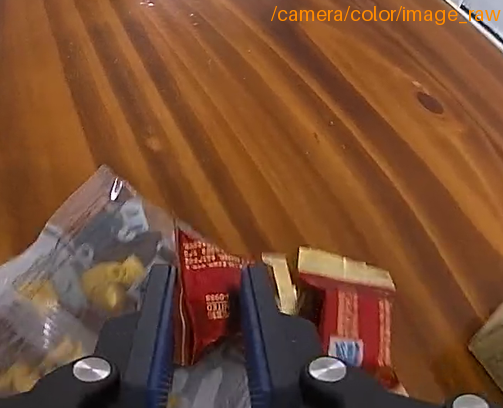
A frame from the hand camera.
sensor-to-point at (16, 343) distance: 0.13 meters
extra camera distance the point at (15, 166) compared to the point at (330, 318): 0.03 meters
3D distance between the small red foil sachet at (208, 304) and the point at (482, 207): 0.16 meters
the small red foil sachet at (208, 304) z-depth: 0.12 meters
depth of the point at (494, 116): 0.26 meters
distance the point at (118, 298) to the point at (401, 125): 0.17 meters
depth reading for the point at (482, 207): 0.22 meters
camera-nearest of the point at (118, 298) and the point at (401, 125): The point at (118, 298)
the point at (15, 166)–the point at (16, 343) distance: 0.08 meters
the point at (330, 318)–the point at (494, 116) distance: 0.19 meters
